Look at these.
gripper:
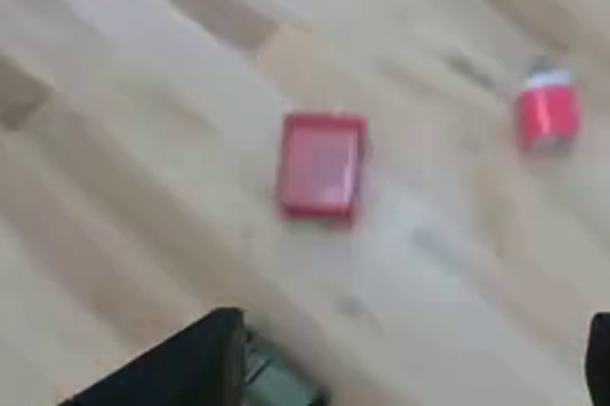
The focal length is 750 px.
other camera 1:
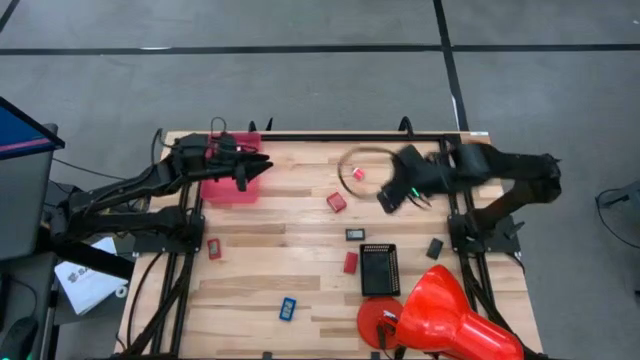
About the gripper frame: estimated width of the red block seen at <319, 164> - 1.8 inches.
